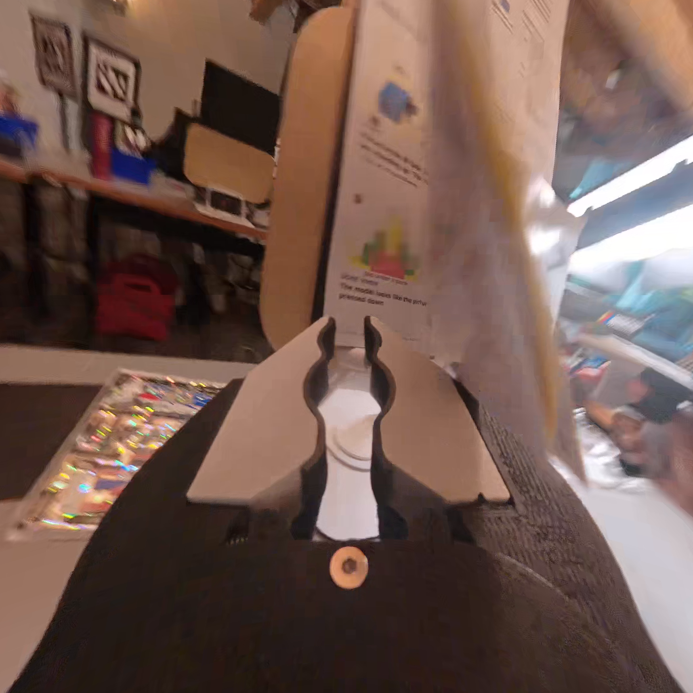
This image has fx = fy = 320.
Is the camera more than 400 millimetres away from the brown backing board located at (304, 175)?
No

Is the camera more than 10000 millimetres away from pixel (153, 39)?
No

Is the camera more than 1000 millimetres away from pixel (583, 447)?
No

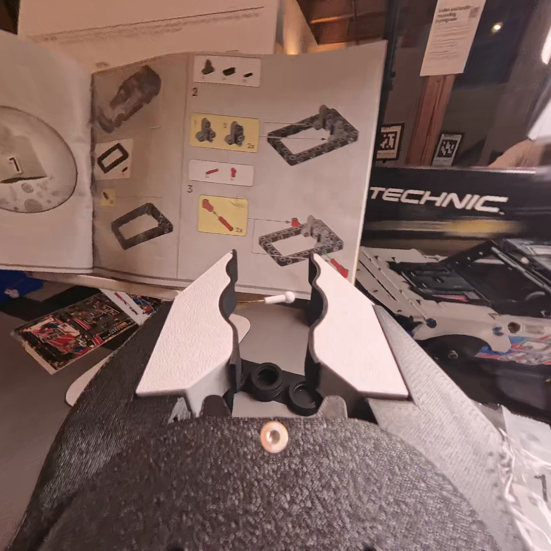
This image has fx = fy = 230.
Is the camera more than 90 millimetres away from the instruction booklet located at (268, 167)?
Yes

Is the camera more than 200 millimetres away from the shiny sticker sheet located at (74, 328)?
Yes

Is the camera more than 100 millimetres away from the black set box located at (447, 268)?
Yes

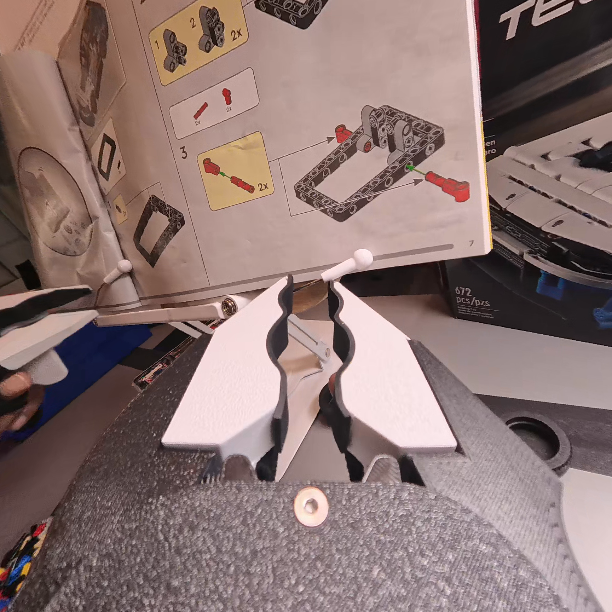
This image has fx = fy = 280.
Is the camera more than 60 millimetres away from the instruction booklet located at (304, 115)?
Yes

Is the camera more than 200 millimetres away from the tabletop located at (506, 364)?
Yes

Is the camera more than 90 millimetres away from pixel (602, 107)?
Yes

